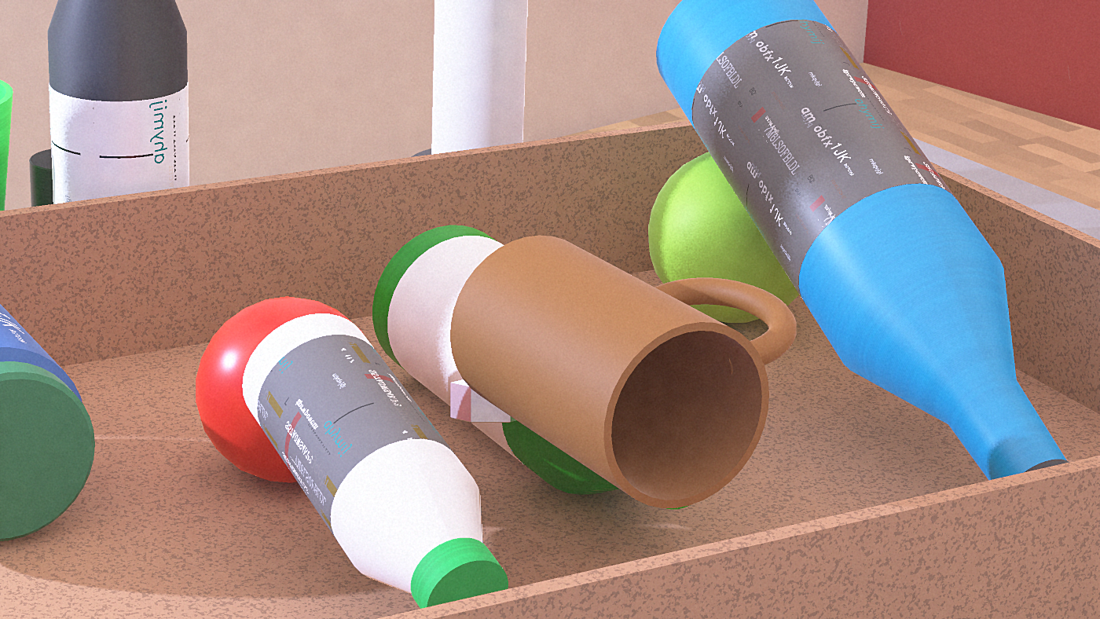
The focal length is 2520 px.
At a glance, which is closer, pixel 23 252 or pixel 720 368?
pixel 720 368

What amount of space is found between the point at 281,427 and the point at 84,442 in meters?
0.082

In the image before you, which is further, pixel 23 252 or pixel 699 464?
pixel 23 252

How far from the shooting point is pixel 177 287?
110.7cm

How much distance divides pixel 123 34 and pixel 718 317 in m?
0.297

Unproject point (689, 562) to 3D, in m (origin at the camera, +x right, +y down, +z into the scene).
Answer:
(0.043, 0.079, 0.782)

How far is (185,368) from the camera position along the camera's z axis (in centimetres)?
109.4

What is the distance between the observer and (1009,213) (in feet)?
3.671

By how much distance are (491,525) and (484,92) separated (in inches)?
13.12

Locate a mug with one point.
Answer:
[582, 347]

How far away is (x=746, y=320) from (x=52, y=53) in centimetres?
33.4

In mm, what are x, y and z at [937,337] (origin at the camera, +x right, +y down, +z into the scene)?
(152, 11, 986)

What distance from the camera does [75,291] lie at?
1.083 meters

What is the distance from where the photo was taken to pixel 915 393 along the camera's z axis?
997 mm

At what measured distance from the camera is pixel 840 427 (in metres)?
1.061

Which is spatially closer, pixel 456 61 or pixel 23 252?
pixel 23 252

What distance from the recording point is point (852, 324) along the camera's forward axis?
100.6 centimetres

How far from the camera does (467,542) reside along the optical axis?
83.6 cm
